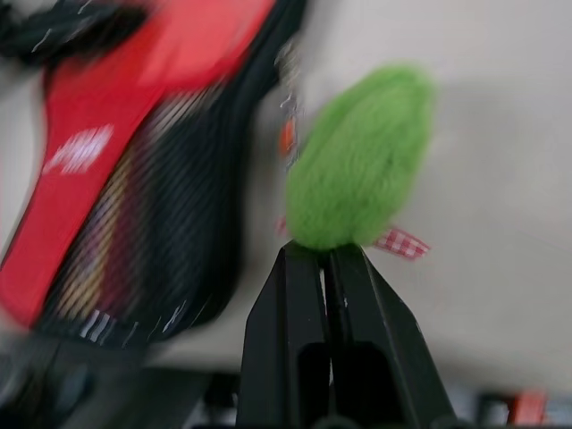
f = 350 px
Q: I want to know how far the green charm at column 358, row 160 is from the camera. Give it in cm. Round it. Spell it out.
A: Eight centimetres
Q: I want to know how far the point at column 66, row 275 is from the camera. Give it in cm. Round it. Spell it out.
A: Fifteen centimetres
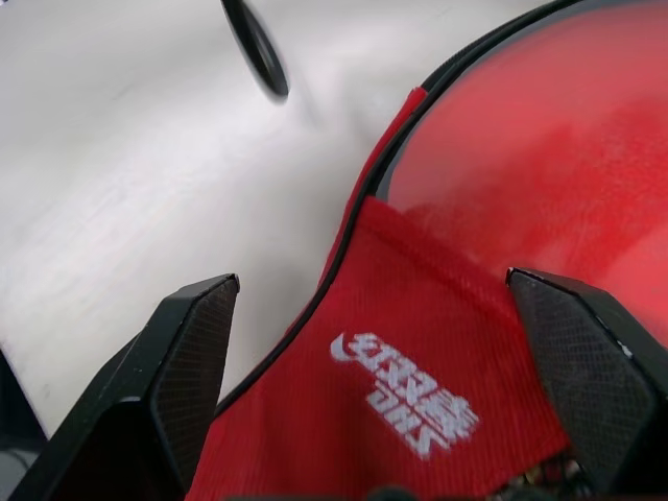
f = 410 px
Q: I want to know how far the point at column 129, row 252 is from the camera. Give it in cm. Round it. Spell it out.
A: Eighteen centimetres
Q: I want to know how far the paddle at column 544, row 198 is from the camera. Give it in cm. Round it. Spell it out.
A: Eleven centimetres
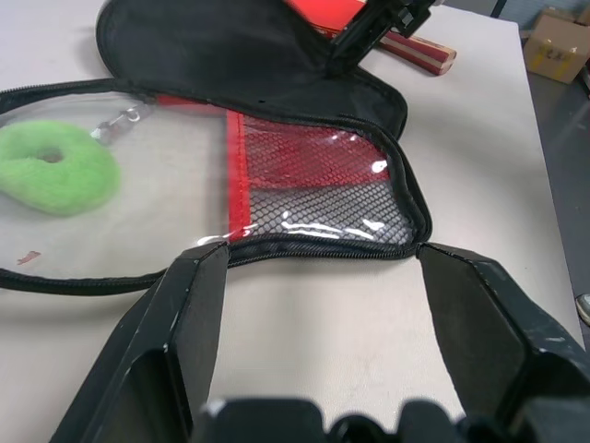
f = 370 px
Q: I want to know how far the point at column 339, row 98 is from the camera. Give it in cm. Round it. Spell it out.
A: Thirty-two centimetres
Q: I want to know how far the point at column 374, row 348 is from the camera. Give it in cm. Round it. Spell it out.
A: Seventeen centimetres
